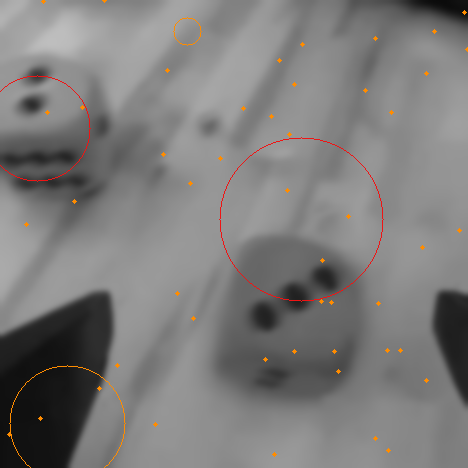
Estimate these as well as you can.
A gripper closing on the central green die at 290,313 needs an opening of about 76 millimetres.
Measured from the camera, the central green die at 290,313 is 250 millimetres away.
